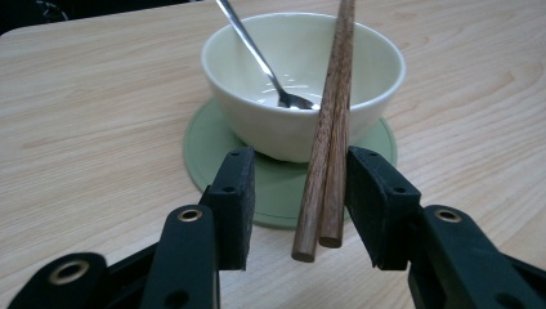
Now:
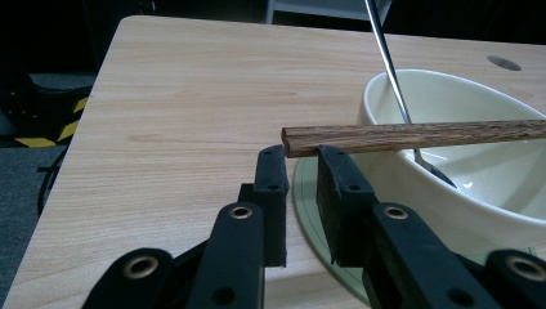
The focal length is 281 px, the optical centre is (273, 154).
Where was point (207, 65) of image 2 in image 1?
[98, 61]
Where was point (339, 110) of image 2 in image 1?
hidden
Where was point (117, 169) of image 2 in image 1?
[13, 176]
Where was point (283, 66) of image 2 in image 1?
[176, 44]
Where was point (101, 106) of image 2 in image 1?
out of view
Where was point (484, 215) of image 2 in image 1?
[291, 118]
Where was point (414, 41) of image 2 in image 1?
out of view
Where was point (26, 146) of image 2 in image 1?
out of view
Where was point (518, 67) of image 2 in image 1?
out of view
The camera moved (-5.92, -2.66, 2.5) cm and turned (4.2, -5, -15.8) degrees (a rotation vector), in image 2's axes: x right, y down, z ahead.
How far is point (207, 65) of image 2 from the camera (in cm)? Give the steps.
Same point in image 1: (98, 61)
Lens distortion: small
With the camera's turn undone = (98, 61) rotated by (-4.2, 5, 15.8) degrees = (160, 49)
Shift in x = 160 - 207 = -47 px
Pixels from centre = 160 - 273 = -113 px
Depth = (focal length · move right - pixels from centre · move ahead) / shift = (281 · (-5.92) - (-113) · 2.5) / (-47) = (-1663.52 - (-282.5)) / (-47) = -1381.02 / (-47) = 29.4 cm
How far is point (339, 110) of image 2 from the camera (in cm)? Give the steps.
Same point in image 1: hidden, so can't triangulate
Depth ≈ 26.6 cm
